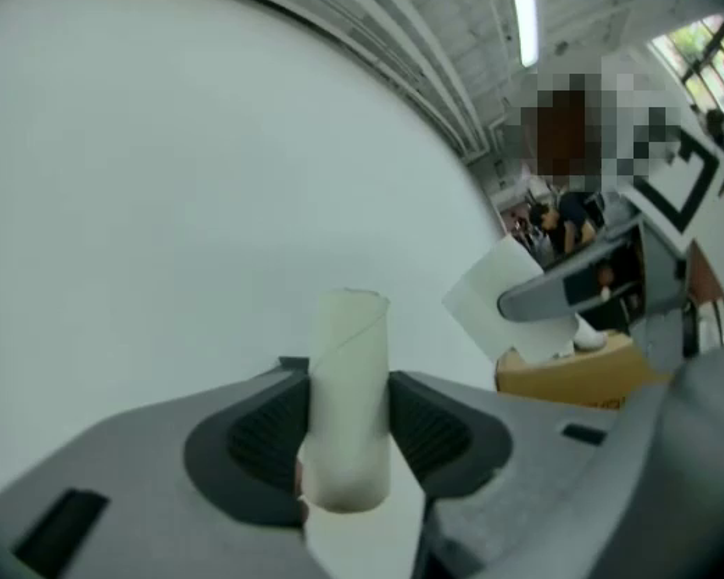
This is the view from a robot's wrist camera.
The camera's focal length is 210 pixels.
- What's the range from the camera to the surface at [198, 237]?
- 18.8 cm
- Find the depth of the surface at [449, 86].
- 137.9 cm
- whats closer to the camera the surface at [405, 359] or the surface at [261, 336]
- the surface at [261, 336]
